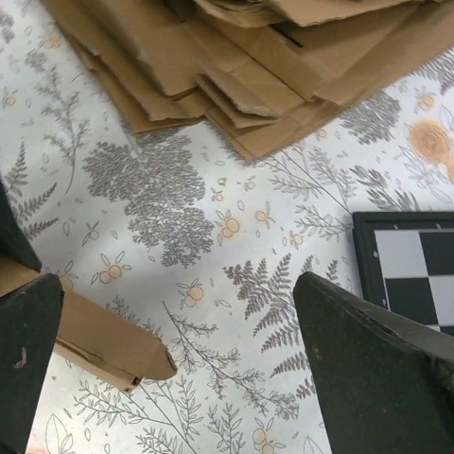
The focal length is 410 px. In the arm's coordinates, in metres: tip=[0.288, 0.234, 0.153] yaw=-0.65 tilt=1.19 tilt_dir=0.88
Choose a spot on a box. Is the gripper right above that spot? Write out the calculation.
Box: at (87, 326)
Going straight down, the gripper lands at: (159, 322)
Gap right in the image ~ -0.039 m
Gap up in the image ~ -0.012 m
Image right, in the arm's axes = (cos(yaw), sin(yaw)) = (cos(-0.65), sin(-0.65)) = (0.796, -0.605)
Image up, in the arm's axes = (-sin(yaw), cos(yaw)) = (0.605, 0.796)
Move = gap right * image right + gap up * image up = -0.039 * (0.796, -0.605) + (-0.012) * (0.605, 0.796) = (-0.038, 0.014) m
Goal = tip + move = (0.288, 0.234) + (-0.038, 0.014) = (0.250, 0.248) m
Distance to move = sqrt((-0.038)**2 + 0.014**2) = 0.040 m
Lined up (within 0.02 m)? 0.040 >= 0.02, so no
